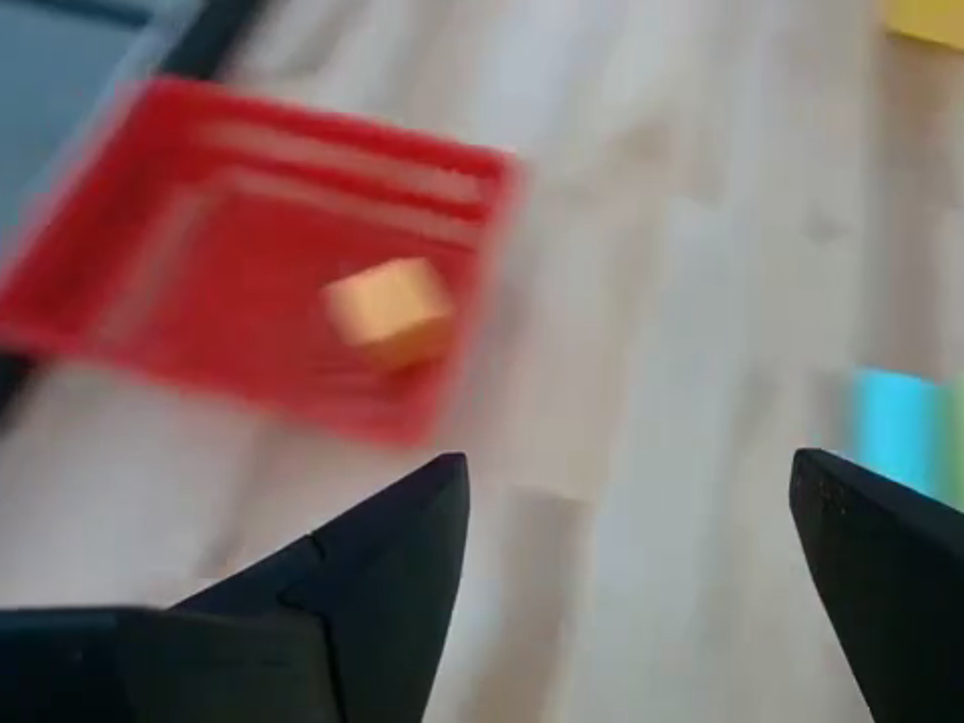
Q: If you reflected this image in a mirror held along its bottom edge, would the reflection show the light blue block at (896, 398) to the right or left of the orange block at (388, 302)?
A: right
Q: Viewing this image upside down (turned, not mirrored), which side of the light blue block at (896, 398) is the orange block at (388, 302) on, right or left?
A: right
